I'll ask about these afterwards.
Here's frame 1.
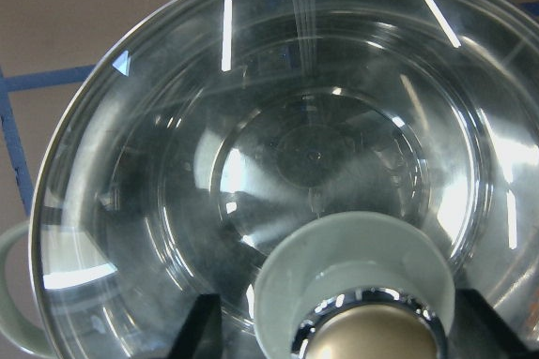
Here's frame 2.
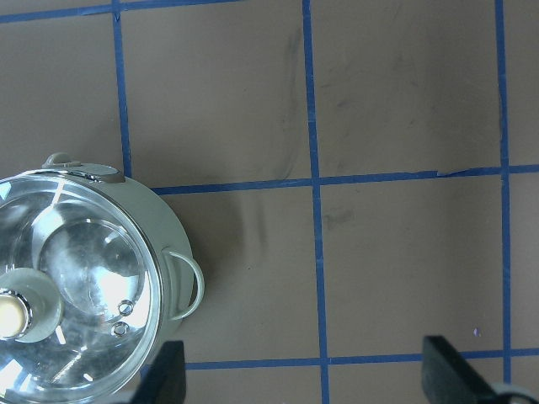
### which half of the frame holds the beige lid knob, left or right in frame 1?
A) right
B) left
A) right

